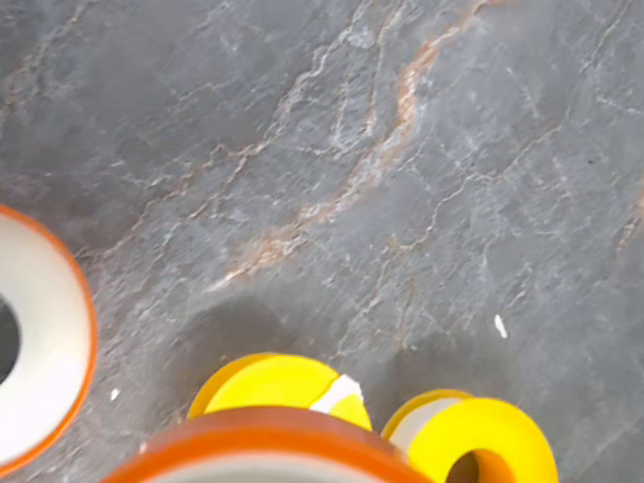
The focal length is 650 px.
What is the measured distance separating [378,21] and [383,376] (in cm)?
12.2

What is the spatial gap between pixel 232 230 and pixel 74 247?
5.2 cm

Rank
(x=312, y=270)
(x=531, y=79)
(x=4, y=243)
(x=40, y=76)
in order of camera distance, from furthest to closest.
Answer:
(x=531, y=79) > (x=312, y=270) > (x=40, y=76) > (x=4, y=243)

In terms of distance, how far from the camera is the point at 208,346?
214 mm

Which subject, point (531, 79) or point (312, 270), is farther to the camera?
point (531, 79)

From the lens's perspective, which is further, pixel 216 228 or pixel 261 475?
pixel 216 228

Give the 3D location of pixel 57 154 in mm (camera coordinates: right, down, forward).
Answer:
(-85, -26, 202)

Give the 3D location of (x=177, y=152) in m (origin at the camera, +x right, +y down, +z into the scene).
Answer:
(-0.049, -0.028, 0.215)

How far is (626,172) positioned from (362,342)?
133 millimetres

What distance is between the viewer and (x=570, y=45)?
0.275 m

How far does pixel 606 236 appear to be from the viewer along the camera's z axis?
0.275m

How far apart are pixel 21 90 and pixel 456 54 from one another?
0.158 metres

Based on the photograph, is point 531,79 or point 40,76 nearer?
point 40,76

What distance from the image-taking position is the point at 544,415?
0.848ft

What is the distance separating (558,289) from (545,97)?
71 mm

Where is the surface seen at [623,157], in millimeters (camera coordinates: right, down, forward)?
(121, -32, 280)

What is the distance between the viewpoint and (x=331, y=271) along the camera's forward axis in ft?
0.760

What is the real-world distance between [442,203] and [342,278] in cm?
4.8

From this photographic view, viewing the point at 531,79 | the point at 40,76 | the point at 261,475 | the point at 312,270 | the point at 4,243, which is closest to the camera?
the point at 261,475

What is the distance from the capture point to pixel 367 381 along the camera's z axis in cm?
23.4

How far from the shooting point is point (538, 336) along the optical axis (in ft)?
0.853

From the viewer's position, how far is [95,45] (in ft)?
0.683

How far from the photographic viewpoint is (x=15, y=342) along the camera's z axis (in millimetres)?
194
